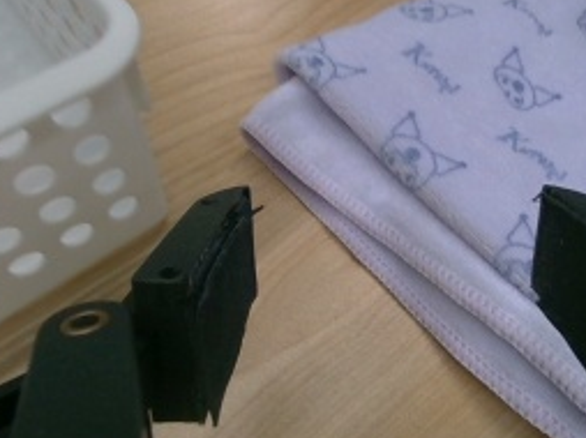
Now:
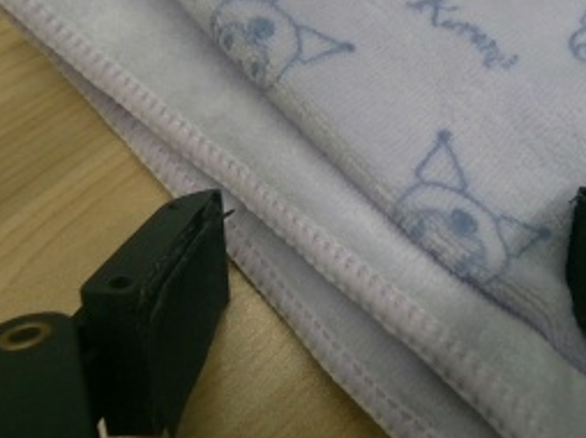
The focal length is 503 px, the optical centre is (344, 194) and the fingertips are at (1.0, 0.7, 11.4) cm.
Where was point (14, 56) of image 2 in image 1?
[244, 163]
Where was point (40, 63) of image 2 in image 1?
[260, 168]
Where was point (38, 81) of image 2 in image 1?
[260, 179]
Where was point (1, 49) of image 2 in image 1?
[236, 159]
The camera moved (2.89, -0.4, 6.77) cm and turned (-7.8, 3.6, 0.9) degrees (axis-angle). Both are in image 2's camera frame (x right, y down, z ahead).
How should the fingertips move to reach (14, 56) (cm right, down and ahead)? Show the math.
Match in image 1: (244, 163)
Lens distortion: small
With the camera's turn undone = (244, 163) rotated by (7.8, -3.6, -0.9) degrees = (207, 94)
Parallax in x = 207 - 14 = 193 px
Pixels from centre = 207 - 344 = -137 px
Depth = (focal length * move right - pixels from centre * move ahead) / parallax = (503 * 2.89 - (-137) * 6.77) / 193 = (1453.67 - (-927.49)) / 193 = 2381.16 / 193 = 12.3 cm
Right of the camera = (x - centre x) * depth / focal length = (14 - 344) * 12.3 / 503 = -8.1 cm
Down from the camera = (y - centre y) * depth / focal length = (56 - 194) * 12.3 / 503 = -3.4 cm
Offset = (right, down, depth) - fingertips = (-8.1, -3.4, 12.3) - (1.0, 0.7, 11.4) = (-9.1, -4.1, 0.9) cm
Between the fingers? no
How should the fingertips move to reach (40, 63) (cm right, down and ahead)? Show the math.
Match in image 1: (260, 168)
Lens distortion: small
With the camera's turn undone = (260, 168) rotated by (7.8, -3.6, -0.9) degrees = (224, 99)
Parallax in x = 224 - 40 = 184 px
Pixels from centre = 224 - 344 = -120 px
Depth = (focal length * move right - pixels from centre * move ahead) / parallax = (503 * 2.89 - (-120) * 6.77) / 184 = (1453.67 - (-812.4)) / 184 = 2266.07 / 184 = 12.3 cm
Right of the camera = (x - centre x) * depth / focal length = (40 - 344) * 12.3 / 503 = -7.4 cm
Down from the camera = (y - centre y) * depth / focal length = (63 - 194) * 12.3 / 503 = -3.2 cm
Offset = (right, down, depth) - fingertips = (-7.4, -3.2, 12.3) - (1.0, 0.7, 11.4) = (-8.4, -3.9, 0.9) cm
Between the fingers? no
